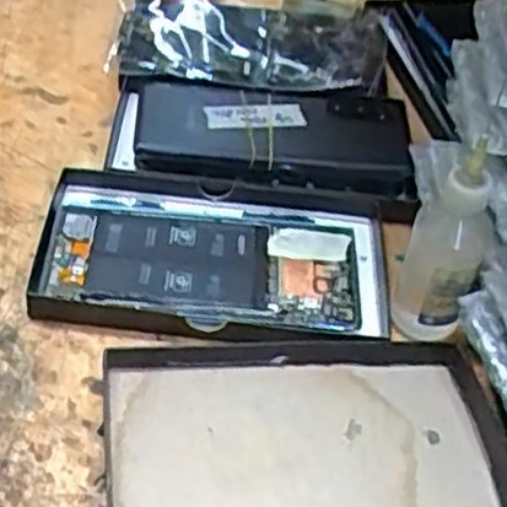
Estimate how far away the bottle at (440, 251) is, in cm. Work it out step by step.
Opposite edges: (482, 138), (418, 341)
Real span ≈ 10.0 cm
Span in the image = √((482 - 418)² + (341 - 138)²) = 213 px
Focal length ≈ 860 px
Depth = focal length × real span / span in the image = 860 × 10.0 / 213 = 40.4 cm
